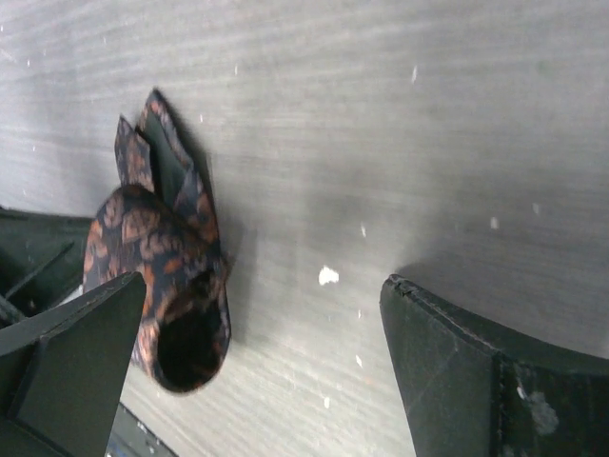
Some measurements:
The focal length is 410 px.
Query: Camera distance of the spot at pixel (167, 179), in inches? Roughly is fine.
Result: 8 inches.
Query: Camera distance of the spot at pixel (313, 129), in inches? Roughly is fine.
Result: 6 inches.
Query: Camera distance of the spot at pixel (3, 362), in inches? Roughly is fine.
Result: 3 inches.
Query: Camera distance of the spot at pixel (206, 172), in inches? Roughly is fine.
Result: 8 inches.
